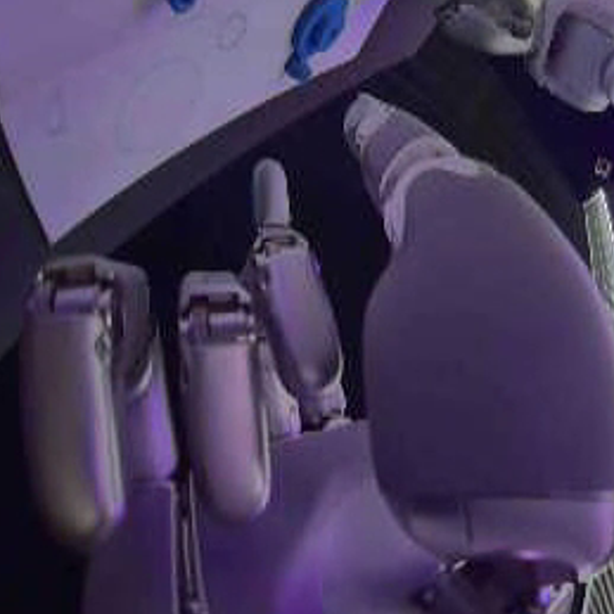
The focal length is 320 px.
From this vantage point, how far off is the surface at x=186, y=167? 27.5cm.
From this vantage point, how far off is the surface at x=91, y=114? 13.3cm.
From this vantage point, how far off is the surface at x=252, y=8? 16.7cm.
